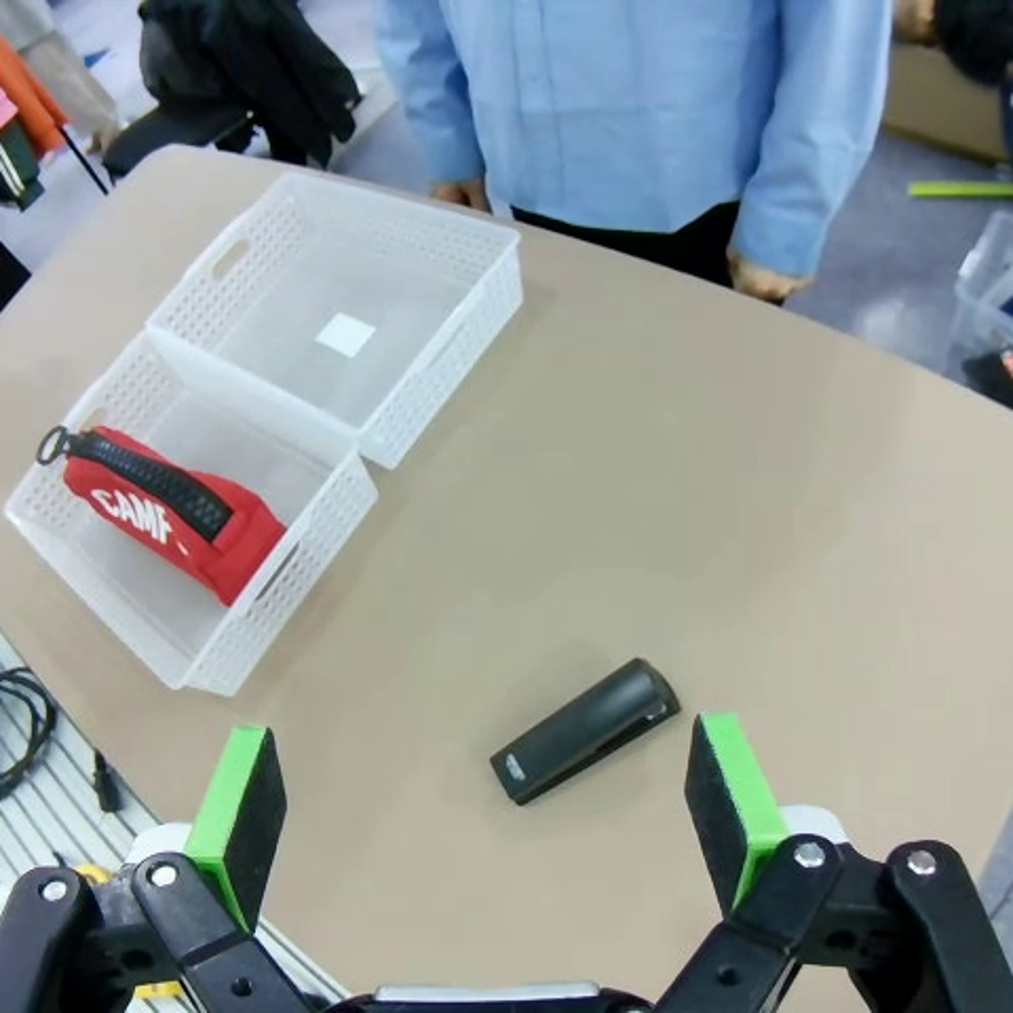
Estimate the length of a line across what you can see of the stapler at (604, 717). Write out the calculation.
Actual span ≈ 11.5 cm
Endpoints: (500, 784), (664, 680)
Span in the image = √((664 - 500)² + (784 - 680)²) = 194 px
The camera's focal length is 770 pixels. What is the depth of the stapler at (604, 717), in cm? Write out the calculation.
Distance from the camera = focal length × actual span / span in the image = 770 × 11.5 / 194 = 45.6 cm
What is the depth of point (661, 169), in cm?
63.0
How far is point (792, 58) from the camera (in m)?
0.493
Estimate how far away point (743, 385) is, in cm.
55.2
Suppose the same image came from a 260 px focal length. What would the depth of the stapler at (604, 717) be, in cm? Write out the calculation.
Distance from the camera = focal length × actual span / span in the image = 260 × 11.5 / 194 = 15.4 cm
